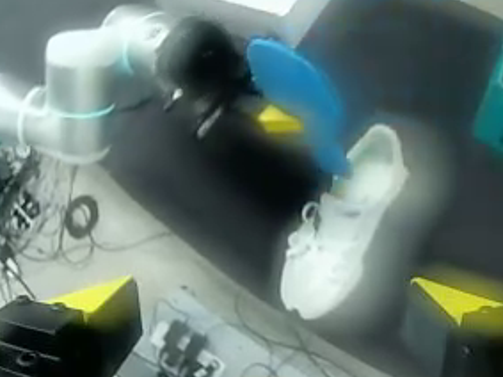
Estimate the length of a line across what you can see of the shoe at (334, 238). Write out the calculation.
Real size ≈ 28.0 cm
Endpoints: (300, 314), (386, 126)
Size in pixels = √((386 - 300)² + (314 - 126)²) = 207 px
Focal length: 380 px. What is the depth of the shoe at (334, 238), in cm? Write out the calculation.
Distance from the camera = focal length · real size / size in pixels = 380 · 28.0 / 207 = 51.4 cm
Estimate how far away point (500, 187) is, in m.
0.54
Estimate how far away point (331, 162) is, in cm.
40.6
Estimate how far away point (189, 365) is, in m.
1.06
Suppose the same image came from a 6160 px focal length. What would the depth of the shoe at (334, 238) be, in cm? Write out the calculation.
Distance from the camera = focal length · real size / size in pixels = 6160 · 28.0 / 207 = 833.2 cm
